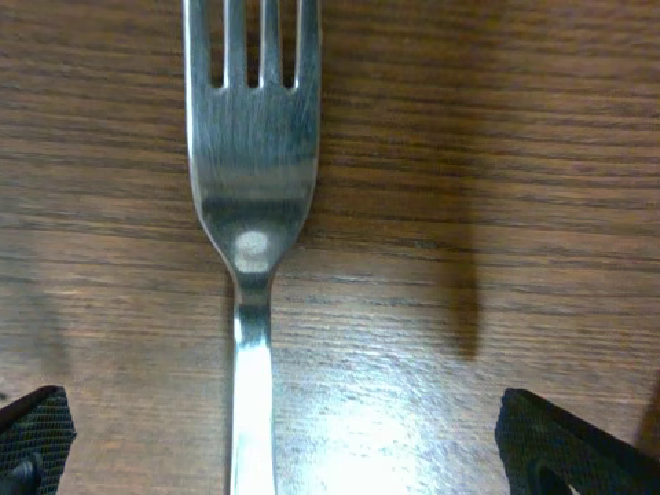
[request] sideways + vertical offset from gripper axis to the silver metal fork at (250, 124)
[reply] Left by 0.5 cm; up by 5.7 cm.
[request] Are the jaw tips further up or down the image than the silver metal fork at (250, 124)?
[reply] Down.
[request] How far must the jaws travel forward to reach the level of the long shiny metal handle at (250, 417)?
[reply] 1.0 cm.
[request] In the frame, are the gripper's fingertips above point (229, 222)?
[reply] No.
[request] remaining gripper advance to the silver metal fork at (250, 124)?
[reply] 1.5 cm.
